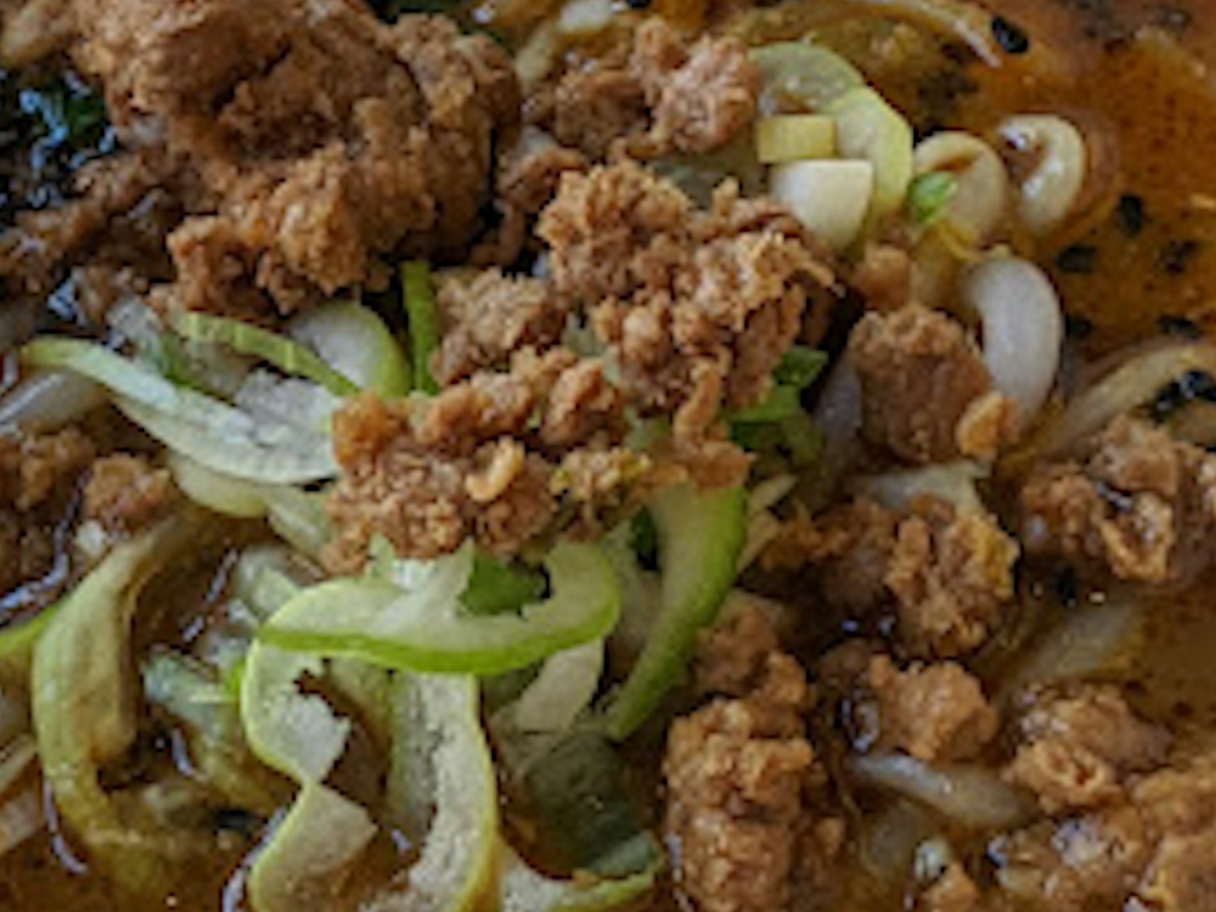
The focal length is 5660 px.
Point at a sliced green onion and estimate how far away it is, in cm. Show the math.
Position in the image: (449, 615)
Endpoints: (263, 628), (618, 601)
Apparent span = sqrt((618 - 263)^2 + (628 - 601)^2) = 356 px
Actual span ≈ 2.7 cm
Distance from the camera = focal length * actual span / apparent span = 5660 * 2.7 / 356 = 42.9 cm
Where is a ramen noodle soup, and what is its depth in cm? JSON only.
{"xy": [577, 497], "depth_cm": 42.7}
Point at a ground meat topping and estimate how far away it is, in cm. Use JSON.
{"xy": [273, 105], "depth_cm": 45.7}
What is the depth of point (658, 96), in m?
0.461
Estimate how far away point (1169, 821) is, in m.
0.430
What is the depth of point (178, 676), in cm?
44.2
